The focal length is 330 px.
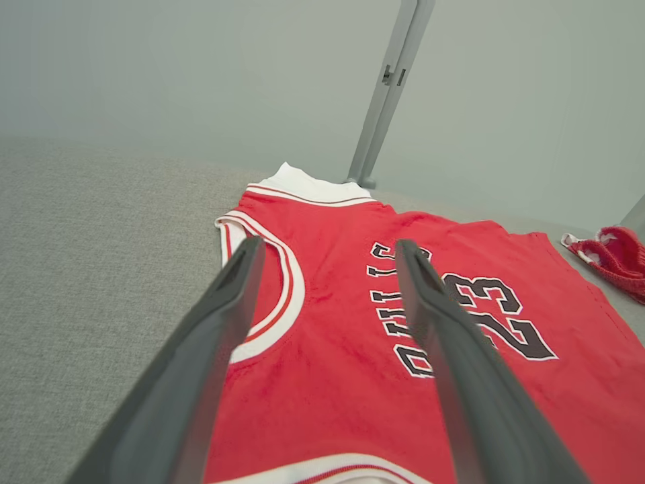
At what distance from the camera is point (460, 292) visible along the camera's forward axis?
0.305 m

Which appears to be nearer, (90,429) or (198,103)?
(90,429)

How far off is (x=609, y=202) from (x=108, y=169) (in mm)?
1324

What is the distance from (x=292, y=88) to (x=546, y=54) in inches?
22.30

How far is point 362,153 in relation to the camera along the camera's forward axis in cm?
75.8

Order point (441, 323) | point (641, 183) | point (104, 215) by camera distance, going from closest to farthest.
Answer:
point (441, 323)
point (104, 215)
point (641, 183)

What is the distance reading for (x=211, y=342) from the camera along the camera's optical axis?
2.84 inches

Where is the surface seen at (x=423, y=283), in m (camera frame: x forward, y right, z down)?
(0.086, 0.026, 0.011)

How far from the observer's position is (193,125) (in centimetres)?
65.6

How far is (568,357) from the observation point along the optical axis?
270mm

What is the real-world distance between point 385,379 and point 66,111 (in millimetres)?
740

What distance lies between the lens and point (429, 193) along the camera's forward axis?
0.868 meters

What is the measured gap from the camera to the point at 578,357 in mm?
274

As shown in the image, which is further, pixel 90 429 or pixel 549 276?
pixel 549 276

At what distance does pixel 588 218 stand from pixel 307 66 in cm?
102.0

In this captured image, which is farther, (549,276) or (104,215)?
(549,276)

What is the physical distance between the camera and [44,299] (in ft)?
0.661

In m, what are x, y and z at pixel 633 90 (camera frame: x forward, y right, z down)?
(0.785, 0.788, -0.383)

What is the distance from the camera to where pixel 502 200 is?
0.928m

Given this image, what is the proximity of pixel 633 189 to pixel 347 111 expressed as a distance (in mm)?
987

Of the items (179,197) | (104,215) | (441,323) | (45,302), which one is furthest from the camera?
(179,197)

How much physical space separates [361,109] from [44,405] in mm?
685

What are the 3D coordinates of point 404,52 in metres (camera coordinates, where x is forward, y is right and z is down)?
(0.644, 0.165, -0.384)
